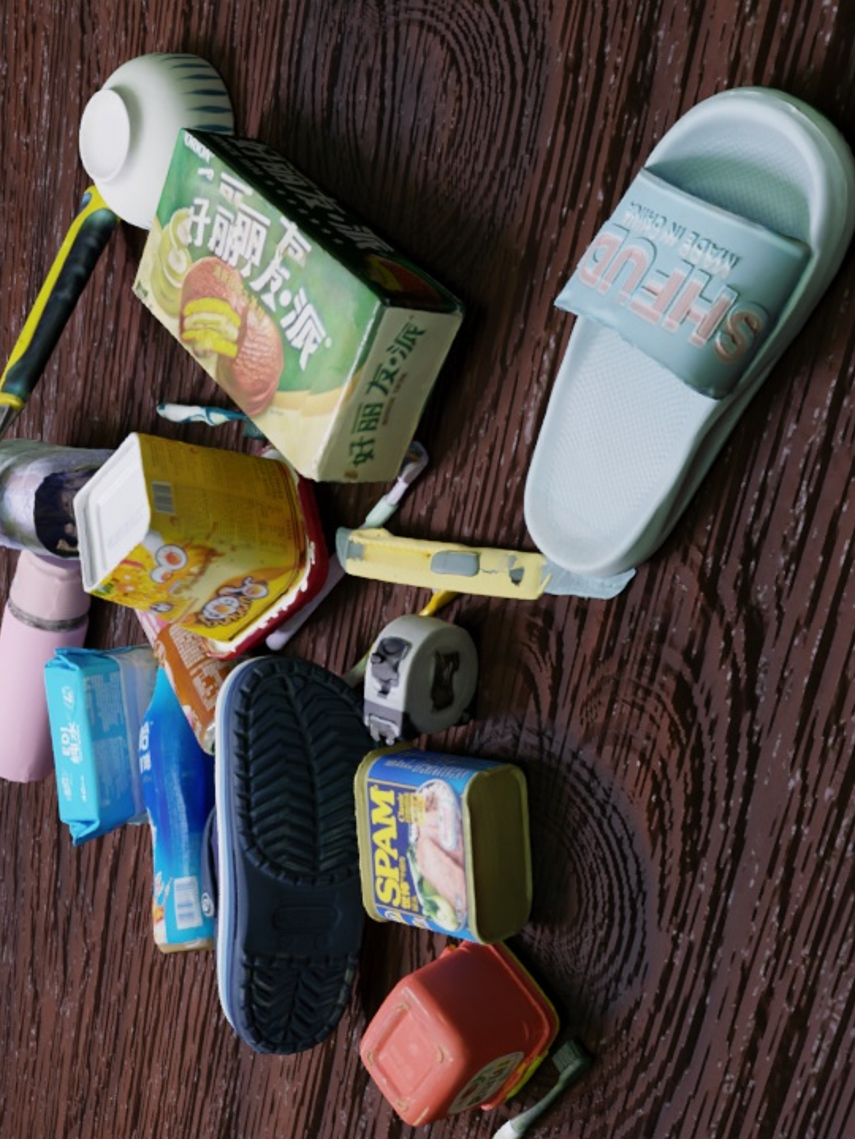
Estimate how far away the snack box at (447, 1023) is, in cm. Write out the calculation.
Edges: (380, 1092), (534, 980)
Real span across the view ≈ 10.6 cm
Span in pixels = sqrt((534 - 380)^2 + (1092 - 980)^2) = 190 px
Focal length ≈ 1450 px
Depth = focal length * real span / span in pixels = 1450 * 10.6 / 190 = 80.9 cm
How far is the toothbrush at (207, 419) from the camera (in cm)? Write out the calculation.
Edges: (155, 410), (263, 434)
Real span across the view ≈ 7.1 cm
Span in pixels = sqrt((263 - 155)^2 + (434 - 410)^2) = 111 px
Depth = focal length * real span / span in pixels = 1450 * 7.1 / 111 = 92.7 cm
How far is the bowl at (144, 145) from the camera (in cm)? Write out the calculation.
Edges: (210, 64), (98, 194)
Real span across the view ≈ 11.4 cm
Span in pixels = sqrt((210 - 98)^2 + (194 - 64)^2) = 172 px
Depth = focal length * real span / span in pixels = 1450 * 11.4 / 172 = 96.1 cm
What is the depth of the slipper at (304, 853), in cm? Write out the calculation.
Edges: (299, 659), (276, 1054)
Real span across the view ≈ 24.7 cm
Span in pixels = sqrt((299 - 276)^2 + (1054 - 659)^2) = 396 px
Depth = focal length * real span / span in pixels = 1450 * 24.7 / 396 = 90.4 cm
